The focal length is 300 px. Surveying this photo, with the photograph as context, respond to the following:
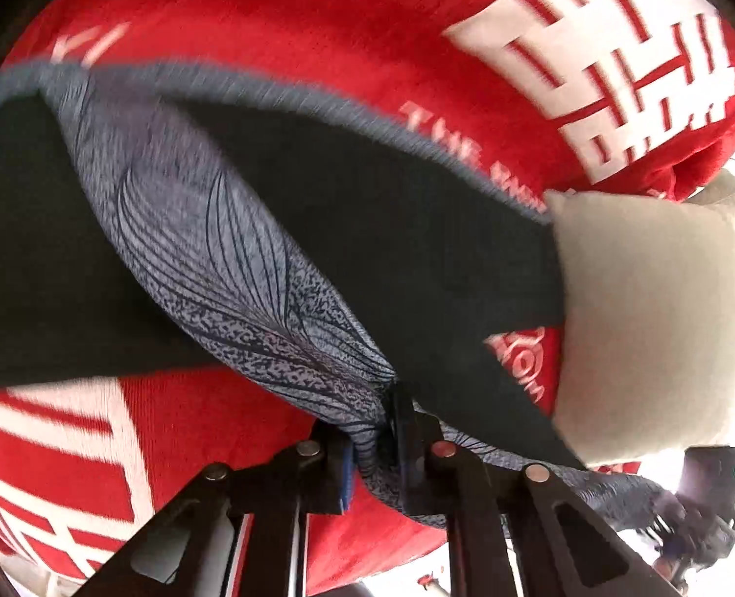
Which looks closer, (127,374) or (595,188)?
(127,374)

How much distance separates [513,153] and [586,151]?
0.321ft

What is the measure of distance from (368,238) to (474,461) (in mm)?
136

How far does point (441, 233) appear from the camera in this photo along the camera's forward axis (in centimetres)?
21.0

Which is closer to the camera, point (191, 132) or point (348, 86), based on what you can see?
point (191, 132)

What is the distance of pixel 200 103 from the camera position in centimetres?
12.3

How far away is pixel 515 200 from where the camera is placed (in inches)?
11.20

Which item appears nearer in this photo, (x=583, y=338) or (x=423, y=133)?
(x=423, y=133)

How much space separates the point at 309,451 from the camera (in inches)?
3.00

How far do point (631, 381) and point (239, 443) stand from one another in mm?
402

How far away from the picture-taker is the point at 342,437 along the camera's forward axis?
8.8 centimetres

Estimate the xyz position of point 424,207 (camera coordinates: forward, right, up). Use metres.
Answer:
(0.204, 0.040, 0.064)

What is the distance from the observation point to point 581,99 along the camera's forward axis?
17.9cm

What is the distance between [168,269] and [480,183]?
0.831 ft

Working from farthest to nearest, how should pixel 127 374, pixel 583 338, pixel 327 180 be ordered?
1. pixel 583 338
2. pixel 327 180
3. pixel 127 374

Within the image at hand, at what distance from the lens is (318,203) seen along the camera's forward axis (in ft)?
0.524

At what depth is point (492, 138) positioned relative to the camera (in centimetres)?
25.6

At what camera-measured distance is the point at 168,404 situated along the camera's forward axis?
11.2 centimetres

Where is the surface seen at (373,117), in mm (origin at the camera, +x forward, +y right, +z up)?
(190, 3, 131)

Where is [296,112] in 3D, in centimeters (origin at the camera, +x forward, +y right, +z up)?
(15.6, -4.4, 11.5)

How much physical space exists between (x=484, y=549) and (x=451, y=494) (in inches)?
0.89

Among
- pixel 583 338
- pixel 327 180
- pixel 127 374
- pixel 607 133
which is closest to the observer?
pixel 127 374

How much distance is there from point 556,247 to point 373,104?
283 mm
